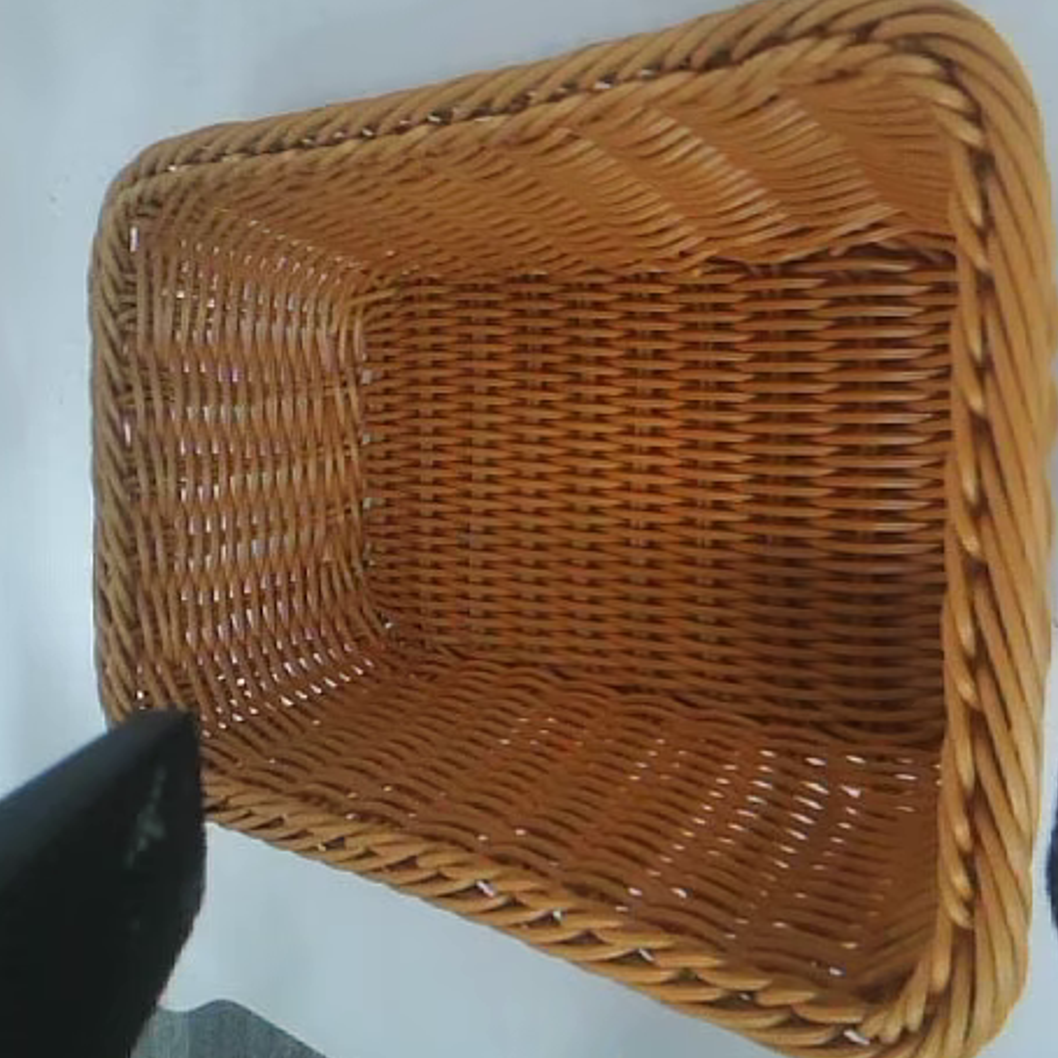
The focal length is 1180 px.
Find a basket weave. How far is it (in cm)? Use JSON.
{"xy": [580, 412], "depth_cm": 35.3}
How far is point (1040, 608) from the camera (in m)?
0.193
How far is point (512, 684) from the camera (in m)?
0.366
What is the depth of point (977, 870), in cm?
19.8
